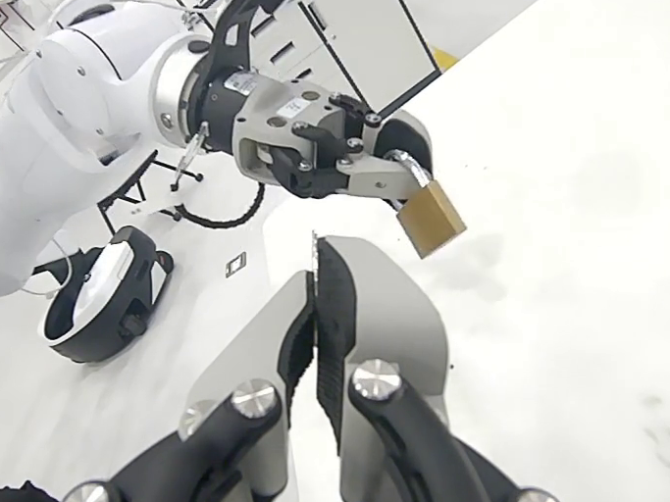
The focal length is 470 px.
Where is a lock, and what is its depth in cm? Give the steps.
Position in the image: (429, 216)
Opposite edges: (398, 210), (440, 185)
Size in the image = √((440 − 398)² + (210 − 185)²) = 49 px
Physical size ≈ 2.8 cm
Distance = focal length × physical size / size in the image = 470 × 2.8 / 49 = 26.9 cm
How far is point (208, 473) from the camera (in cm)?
7.5
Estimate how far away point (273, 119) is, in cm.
28.2
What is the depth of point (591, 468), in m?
0.220
